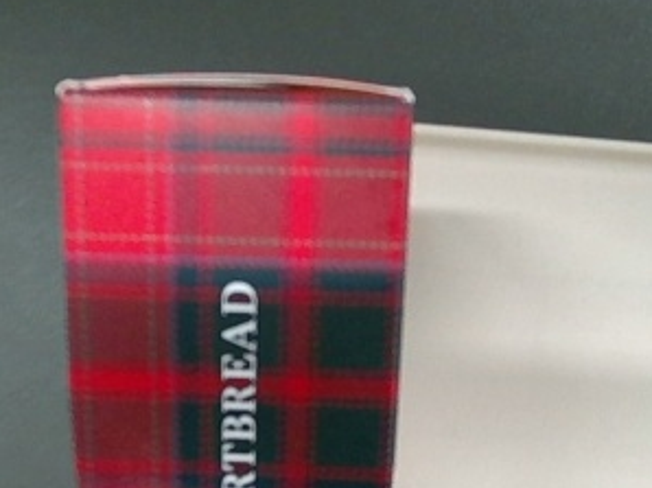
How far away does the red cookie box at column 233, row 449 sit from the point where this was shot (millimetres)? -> about 101 millimeters
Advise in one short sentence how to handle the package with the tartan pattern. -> Grip it gently by its sides so the contents don't get crushed.
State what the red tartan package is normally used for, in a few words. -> Holding shortbread biscuits
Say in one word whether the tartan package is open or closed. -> Closed
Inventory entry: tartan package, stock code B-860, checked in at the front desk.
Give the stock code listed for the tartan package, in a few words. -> B-860
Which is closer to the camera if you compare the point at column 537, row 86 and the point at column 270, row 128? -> the point at column 270, row 128
